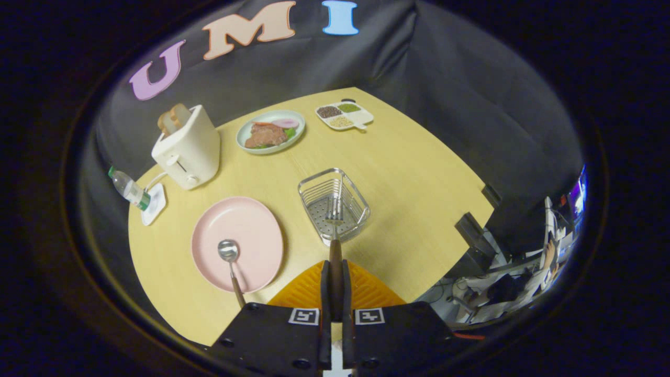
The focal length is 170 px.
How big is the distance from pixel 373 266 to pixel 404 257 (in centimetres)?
6.3

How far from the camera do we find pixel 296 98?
58.3 centimetres

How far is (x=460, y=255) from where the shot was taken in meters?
0.276

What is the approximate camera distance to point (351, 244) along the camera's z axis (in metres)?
0.293

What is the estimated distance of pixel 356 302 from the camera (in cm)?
7.8

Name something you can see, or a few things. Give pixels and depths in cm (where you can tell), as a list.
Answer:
- spoon (230, 262): 24.4 cm
- toaster (189, 149)
- fork (335, 230)
- pink plate (246, 224): 29.2 cm
- pale wooden table (413, 173): 39.4 cm
- wire cutlery holder (351, 195)

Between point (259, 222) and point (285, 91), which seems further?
point (285, 91)

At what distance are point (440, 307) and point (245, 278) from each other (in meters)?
0.916

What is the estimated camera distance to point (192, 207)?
303 mm

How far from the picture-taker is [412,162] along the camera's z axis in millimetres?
415

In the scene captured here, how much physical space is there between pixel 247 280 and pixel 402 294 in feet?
0.903

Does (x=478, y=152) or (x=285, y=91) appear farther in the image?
(x=285, y=91)

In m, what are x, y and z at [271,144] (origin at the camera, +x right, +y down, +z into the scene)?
(-0.163, -0.144, 0.378)

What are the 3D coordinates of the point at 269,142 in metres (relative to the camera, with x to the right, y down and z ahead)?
(-0.168, -0.148, 0.377)

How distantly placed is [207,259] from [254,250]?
11.4cm

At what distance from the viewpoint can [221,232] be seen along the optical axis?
0.909 ft

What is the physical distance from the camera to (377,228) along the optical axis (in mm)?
313

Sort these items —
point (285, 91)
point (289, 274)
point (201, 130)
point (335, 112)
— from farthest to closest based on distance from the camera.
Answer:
1. point (285, 91)
2. point (335, 112)
3. point (201, 130)
4. point (289, 274)
